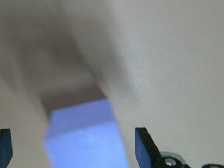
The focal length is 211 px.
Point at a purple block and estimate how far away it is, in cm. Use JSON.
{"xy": [86, 147], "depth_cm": 16.0}
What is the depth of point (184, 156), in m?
0.234
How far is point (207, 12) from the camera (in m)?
0.214
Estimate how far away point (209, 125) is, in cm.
22.9
